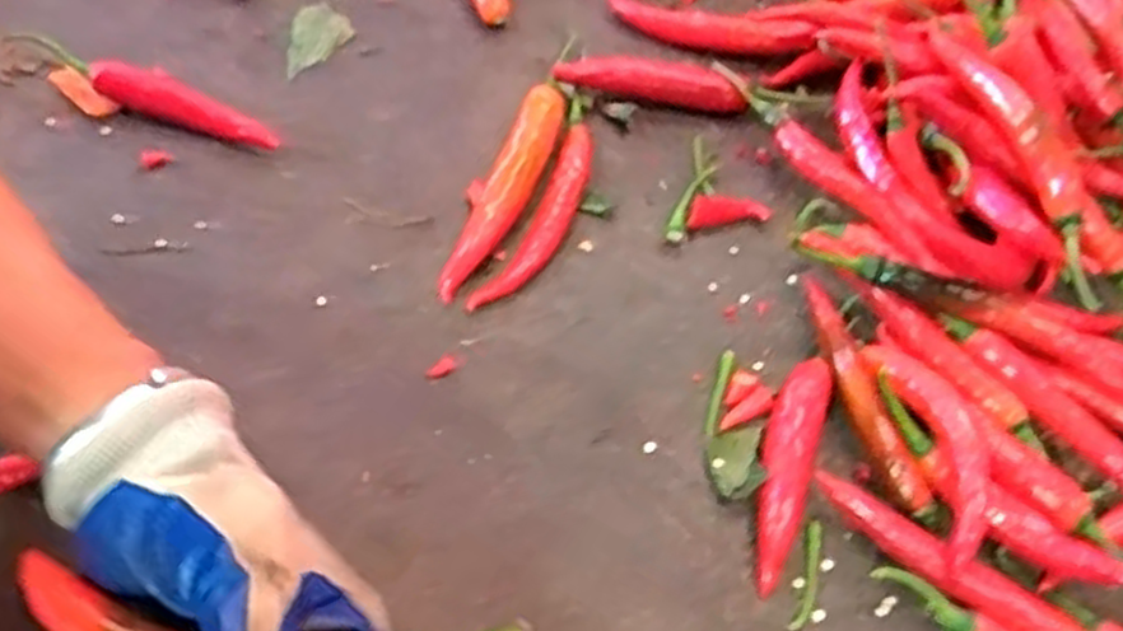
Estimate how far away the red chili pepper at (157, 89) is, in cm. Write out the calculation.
Opposite edges: (0, 39), (279, 138)
Physical span ~ 15.4 cm
Span in the image = sqrt((279 - 0)**2 + (138 - 39)**2) = 296 px
Focal length ~ 970 px
Depth = focal length * physical span / span in the image = 970 * 15.4 / 296 = 50.5 cm
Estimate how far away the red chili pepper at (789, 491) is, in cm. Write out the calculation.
Opposite edges: (817, 356), (759, 596)
Physical span ~ 10.9 cm
Span in the image = sqrt((817 - 759)**2 + (596 - 356)**2) = 247 px
Depth = focal length * physical span / span in the image = 970 * 10.9 / 247 = 42.8 cm
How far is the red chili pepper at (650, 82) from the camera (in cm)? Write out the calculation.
Opposite edges: (555, 66), (746, 100)
Physical span ~ 10.7 cm
Span in the image = sqrt((746 - 555)**2 + (100 - 66)**2) = 194 px
Depth = focal length * physical span / span in the image = 970 * 10.7 / 194 = 53.5 cm
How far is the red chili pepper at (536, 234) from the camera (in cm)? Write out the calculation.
Opposite edges: (583, 123), (471, 311)
Physical span ~ 11.0 cm
Span in the image = sqrt((583 - 471)**2 + (311 - 123)**2) = 219 px
Depth = focal length * physical span / span in the image = 970 * 11.0 / 219 = 48.7 cm
